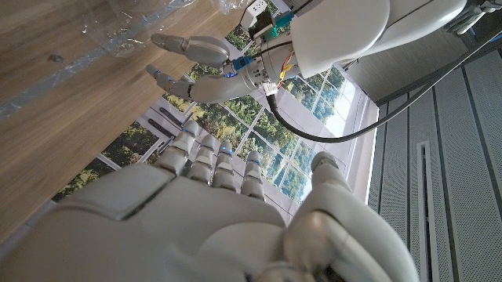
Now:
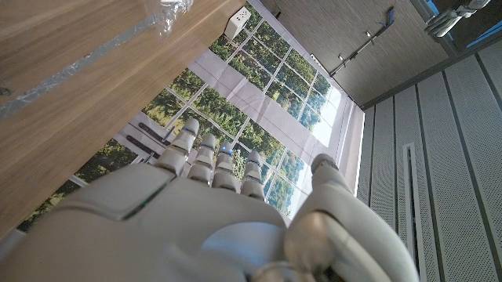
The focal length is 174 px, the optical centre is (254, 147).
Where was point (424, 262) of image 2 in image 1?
[437, 262]
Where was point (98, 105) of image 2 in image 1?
[127, 85]
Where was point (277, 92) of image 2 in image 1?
[291, 83]
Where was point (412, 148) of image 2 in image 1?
[426, 146]
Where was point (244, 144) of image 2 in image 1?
[259, 133]
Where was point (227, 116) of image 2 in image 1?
[243, 105]
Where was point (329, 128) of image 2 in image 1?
[342, 121]
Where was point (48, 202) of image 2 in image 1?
[78, 177]
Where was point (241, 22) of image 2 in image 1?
[258, 12]
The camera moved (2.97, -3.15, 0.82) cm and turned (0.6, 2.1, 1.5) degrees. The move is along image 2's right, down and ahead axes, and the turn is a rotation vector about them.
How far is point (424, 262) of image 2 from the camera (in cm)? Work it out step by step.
In image 1: (437, 262)
Lens distortion: small, but non-square pixels can throw off triangulation
Depth ~ 100.6 cm
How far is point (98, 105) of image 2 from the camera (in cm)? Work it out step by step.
In image 1: (127, 85)
Lens distortion: small
Corrected for the turn = (127, 85) rotated by (-0.6, -2.1, -1.5) degrees = (116, 89)
Disparity in x = 116 - 98 = 18 px
Pixels from centre = 116 - 254 = -138 px
Depth = (focal length * move right - pixels from centre * move ahead) / disparity = (174 * 2.97 - (-138) * 0.82) / 18 = (516.78 - (-113.16)) / 18 = 629.94 / 18 = 35.0 cm
